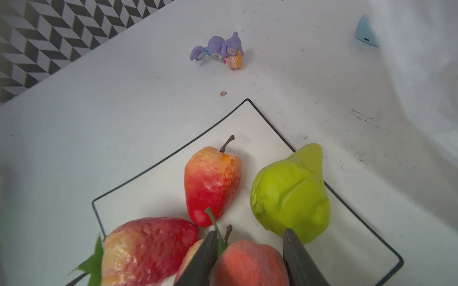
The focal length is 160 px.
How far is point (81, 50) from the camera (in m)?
0.364
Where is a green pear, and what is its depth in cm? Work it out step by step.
Pixel: (290, 193)
Edge pixels: (250, 202), (326, 190)
Span in pixels = √((326 − 250)² + (202 − 190)²) = 77 px
True span ≈ 6.3 cm
Distance = focal length × true span ÷ span in pixels = 160 × 6.3 ÷ 77 = 13.1 cm
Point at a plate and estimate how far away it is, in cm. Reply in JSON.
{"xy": [159, 193], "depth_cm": 19.0}
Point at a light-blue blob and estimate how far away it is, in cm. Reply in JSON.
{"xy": [365, 32], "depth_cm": 25.0}
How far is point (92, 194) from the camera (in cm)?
20.1
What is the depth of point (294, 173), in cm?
13.0
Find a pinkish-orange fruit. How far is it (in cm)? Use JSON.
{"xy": [247, 265], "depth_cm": 7.1}
